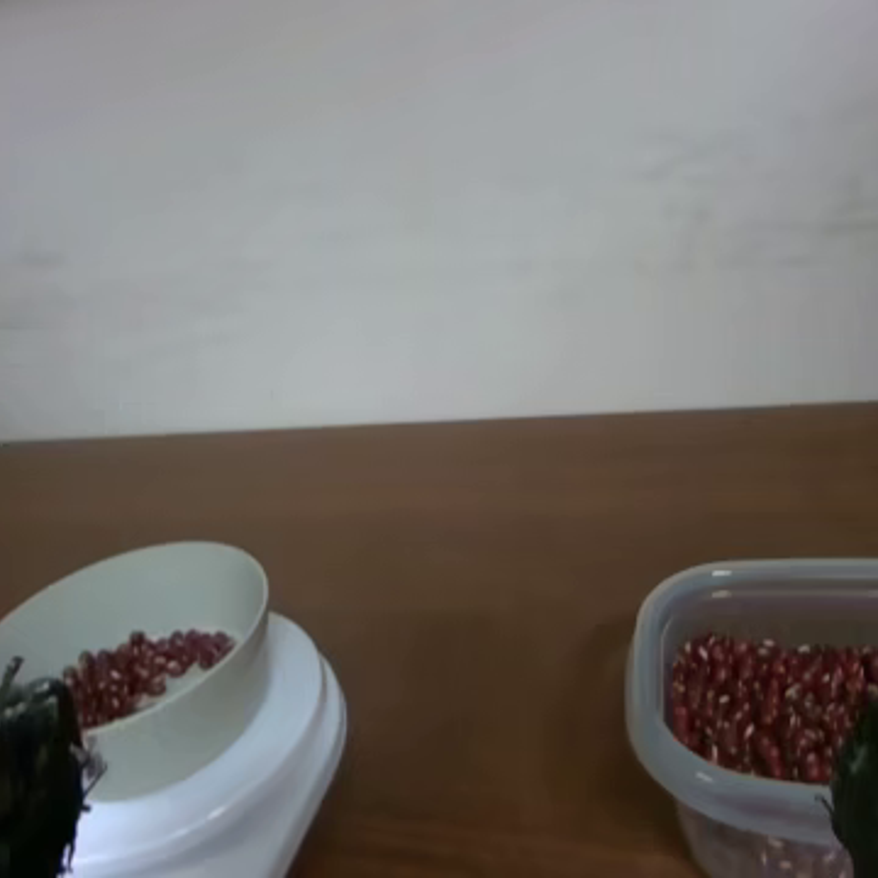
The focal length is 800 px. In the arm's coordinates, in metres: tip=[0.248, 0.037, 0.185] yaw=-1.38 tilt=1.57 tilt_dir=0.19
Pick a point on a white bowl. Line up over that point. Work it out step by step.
White bowl: at (176, 586)
Where the gripper would land: below the picture
Error right in the picture: about -0.159 m
Error up in the picture: about 0.235 m
Picture right, in the arm's axes = (cos(yaw), sin(yaw)) = (cos(-1.38), sin(-1.38)) = (0.190, -0.982)
Picture up, in the arm's axes = (-sin(yaw), cos(yaw)) = (0.982, 0.190)
Move = error right * picture right + error up * picture up = -0.159 * (0.190, -0.982) + 0.235 * (0.982, 0.190) = (0.201, 0.201) m
New position = tip + move = (0.248, 0.037) + (0.201, 0.201) = (0.449, 0.238) m
Length of the move = sqrt(0.201^2 + 0.201^2) = 0.284 m
Lined up already (within 0.02 m)? 0.284 >= 0.02, so no
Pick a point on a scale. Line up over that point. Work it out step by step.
Scale: at (220, 825)
Where the gripper would land: below the picture
Error right in the picture: about -0.118 m
Error up in the picture: about 0.132 m
Picture right, in the arm's axes = (cos(yaw), sin(yaw)) = (cos(-1.38), sin(-1.38)) = (0.190, -0.982)
Picture up, in the arm's axes = (-sin(yaw), cos(yaw)) = (0.982, 0.190)
Move = error right * picture right + error up * picture up = -0.118 * (0.190, -0.982) + 0.132 * (0.982, 0.190) = (0.107, 0.141) m
New position = tip + move = (0.248, 0.037) + (0.107, 0.141) = (0.355, 0.178) m
Length of the move = sqrt(0.107^2 + 0.141^2) = 0.177 m
Lined up already (within 0.02 m)? 0.177 >= 0.02, so no
